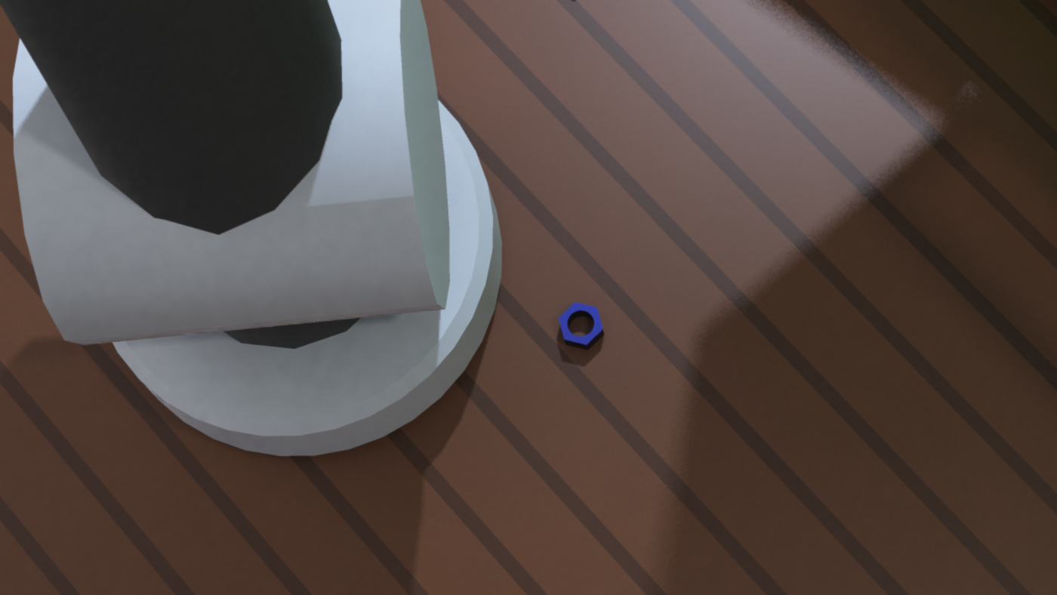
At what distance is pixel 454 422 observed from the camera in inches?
31.76

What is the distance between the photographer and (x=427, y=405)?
802 millimetres

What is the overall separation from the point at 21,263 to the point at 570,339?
186mm

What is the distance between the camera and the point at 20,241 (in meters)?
0.839

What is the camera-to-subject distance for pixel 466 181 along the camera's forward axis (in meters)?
0.793

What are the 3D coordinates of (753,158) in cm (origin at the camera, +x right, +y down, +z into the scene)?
(7.3, -4.5, 82.3)

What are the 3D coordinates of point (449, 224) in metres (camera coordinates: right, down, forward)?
(-0.025, -0.023, 0.789)

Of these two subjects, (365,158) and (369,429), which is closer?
(365,158)

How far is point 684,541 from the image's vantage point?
0.789m

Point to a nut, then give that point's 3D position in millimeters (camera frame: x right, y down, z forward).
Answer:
(574, 313), at (15, 5, 808)

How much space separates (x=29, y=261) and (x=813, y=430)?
265 mm

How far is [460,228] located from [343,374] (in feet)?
0.193

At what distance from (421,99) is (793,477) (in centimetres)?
17.5

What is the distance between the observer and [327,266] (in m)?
0.691

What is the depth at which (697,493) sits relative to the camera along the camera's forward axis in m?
0.793

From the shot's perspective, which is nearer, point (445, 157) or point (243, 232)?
point (243, 232)

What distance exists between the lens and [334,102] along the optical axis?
2.210 ft
